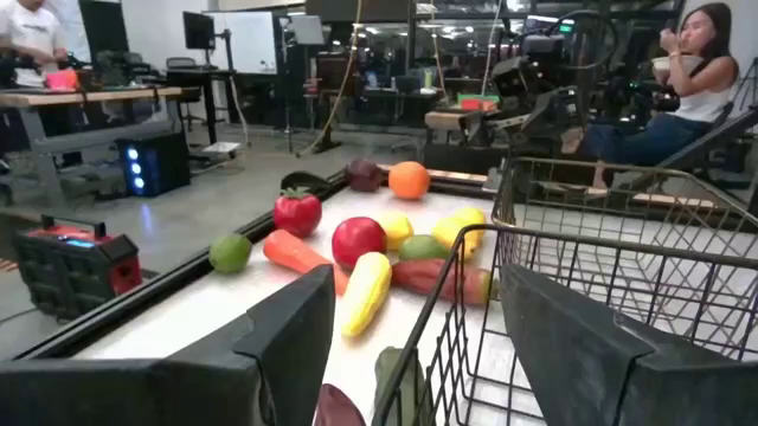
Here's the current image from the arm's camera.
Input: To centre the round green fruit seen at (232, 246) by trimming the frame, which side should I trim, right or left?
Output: right
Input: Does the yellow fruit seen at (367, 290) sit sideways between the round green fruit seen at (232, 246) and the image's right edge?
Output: yes
